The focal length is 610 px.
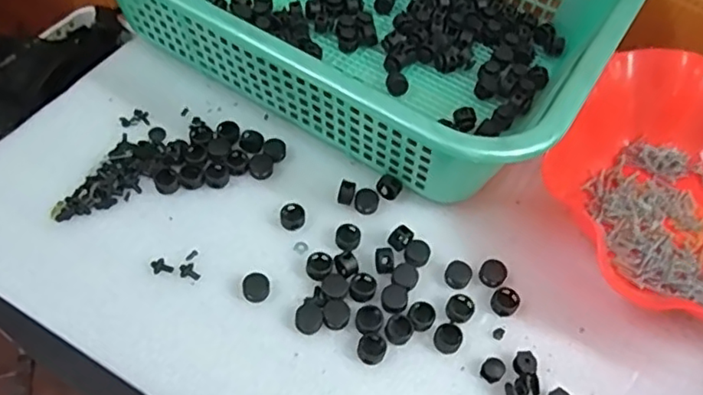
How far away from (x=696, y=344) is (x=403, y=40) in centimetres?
31.6

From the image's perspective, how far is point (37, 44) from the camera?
35.21 inches

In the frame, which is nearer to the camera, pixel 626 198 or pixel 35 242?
pixel 35 242

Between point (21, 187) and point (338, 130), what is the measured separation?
0.729 feet

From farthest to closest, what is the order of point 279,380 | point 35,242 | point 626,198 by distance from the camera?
point 626,198, point 35,242, point 279,380

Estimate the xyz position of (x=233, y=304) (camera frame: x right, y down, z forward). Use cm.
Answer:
(-7.5, 6.8, 38.7)

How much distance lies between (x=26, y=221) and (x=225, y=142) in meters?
0.144

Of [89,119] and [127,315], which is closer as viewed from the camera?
[127,315]

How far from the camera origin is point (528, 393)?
1.186 ft

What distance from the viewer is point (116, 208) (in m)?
0.423

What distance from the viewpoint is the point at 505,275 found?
1.339 feet

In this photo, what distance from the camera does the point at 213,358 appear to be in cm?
36.7

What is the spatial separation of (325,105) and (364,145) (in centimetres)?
3.9

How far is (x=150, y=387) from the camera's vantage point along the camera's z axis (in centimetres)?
35.6

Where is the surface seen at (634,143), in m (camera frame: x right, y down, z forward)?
(0.224, -0.043, 0.483)

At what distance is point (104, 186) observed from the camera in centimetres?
42.6

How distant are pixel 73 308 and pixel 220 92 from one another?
8.00 inches

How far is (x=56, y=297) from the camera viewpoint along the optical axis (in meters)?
0.388

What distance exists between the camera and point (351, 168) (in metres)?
0.452

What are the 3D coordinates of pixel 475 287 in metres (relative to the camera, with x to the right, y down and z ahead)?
(0.083, 0.060, 0.406)

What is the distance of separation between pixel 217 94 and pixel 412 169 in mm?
182

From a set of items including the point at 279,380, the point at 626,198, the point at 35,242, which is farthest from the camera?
the point at 626,198

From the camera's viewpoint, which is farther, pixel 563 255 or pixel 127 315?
pixel 563 255
